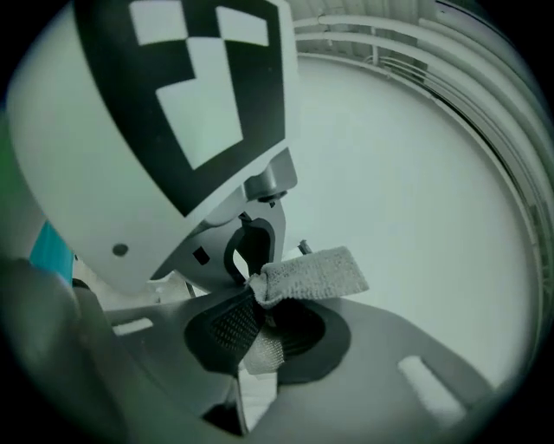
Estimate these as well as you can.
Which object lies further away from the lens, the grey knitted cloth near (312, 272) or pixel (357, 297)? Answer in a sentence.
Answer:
From the camera's viewpoint, the farther of the grey knitted cloth near (312, 272) and pixel (357, 297) is pixel (357, 297).
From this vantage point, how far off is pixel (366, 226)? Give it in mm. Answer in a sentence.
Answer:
Looking through the camera, pixel (366, 226) is about 546 millimetres away.
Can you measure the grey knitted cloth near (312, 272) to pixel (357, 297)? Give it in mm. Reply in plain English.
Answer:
Straight-line distance, the grey knitted cloth near (312, 272) to pixel (357, 297): 658 millimetres.
